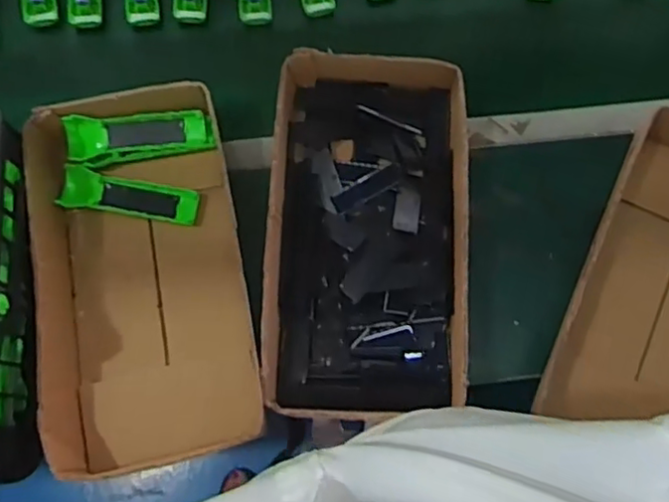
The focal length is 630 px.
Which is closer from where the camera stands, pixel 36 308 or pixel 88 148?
pixel 36 308

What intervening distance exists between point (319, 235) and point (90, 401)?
328 mm

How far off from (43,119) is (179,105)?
15.6 cm

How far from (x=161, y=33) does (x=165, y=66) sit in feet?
0.171

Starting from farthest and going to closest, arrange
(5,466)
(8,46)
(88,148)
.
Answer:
(8,46), (88,148), (5,466)

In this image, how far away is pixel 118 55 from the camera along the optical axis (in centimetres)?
89.0

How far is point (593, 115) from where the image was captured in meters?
0.808

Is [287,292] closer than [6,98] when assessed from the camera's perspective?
Yes

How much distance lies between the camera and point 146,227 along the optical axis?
0.805 meters

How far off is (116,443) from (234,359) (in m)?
0.159

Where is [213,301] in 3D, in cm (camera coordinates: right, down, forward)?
(-14.7, 6.2, 78.3)

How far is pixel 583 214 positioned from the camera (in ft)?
2.534

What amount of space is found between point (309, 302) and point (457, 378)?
190mm

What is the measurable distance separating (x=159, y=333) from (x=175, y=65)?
1.211 feet

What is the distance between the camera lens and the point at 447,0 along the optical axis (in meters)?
0.886

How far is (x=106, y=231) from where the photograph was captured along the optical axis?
80.4cm

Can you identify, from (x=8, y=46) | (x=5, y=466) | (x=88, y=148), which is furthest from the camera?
(x=8, y=46)

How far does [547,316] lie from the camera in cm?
74.5

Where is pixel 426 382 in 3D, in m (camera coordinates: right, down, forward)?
(0.107, 0.152, 0.728)

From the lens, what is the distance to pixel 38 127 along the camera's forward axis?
0.767 meters

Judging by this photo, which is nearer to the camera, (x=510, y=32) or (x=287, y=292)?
(x=287, y=292)

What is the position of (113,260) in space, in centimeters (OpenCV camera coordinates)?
(-27.1, 1.2, 79.8)

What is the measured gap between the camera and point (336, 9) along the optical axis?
0.882 m
